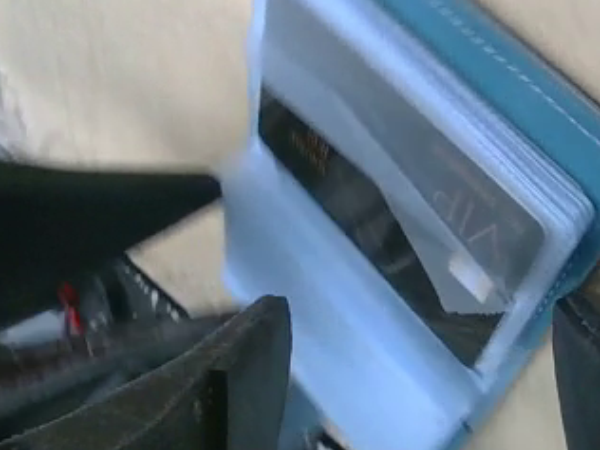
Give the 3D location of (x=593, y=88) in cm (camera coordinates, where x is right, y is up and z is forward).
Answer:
(5.0, 2.4, 12.2)

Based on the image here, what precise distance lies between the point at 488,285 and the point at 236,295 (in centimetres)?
12.3

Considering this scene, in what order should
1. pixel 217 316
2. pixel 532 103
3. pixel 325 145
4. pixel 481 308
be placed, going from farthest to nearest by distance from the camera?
pixel 217 316
pixel 325 145
pixel 481 308
pixel 532 103

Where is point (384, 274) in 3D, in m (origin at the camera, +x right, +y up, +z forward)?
(0.020, -0.012, 0.177)

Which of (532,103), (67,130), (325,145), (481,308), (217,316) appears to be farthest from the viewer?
(67,130)

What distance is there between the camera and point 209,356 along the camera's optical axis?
0.111 metres

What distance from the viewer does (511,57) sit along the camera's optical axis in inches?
5.05

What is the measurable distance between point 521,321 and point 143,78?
183 mm

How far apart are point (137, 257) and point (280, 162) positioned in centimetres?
19.9

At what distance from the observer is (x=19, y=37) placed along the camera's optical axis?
1.247ft

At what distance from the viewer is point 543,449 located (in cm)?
17.6

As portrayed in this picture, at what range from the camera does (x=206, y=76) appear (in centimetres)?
23.9

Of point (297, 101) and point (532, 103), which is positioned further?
point (297, 101)

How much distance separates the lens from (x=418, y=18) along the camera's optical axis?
0.463 ft

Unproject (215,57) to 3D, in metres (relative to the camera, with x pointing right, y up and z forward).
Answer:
(-0.024, 0.050, 0.229)

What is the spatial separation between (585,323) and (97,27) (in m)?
0.232

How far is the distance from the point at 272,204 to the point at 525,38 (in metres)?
0.097

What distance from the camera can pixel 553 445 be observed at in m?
0.172

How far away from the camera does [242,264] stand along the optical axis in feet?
0.791

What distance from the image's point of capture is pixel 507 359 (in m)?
0.155

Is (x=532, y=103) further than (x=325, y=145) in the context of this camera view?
No

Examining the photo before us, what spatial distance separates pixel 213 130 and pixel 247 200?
0.041 m

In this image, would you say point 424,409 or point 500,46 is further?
point 424,409
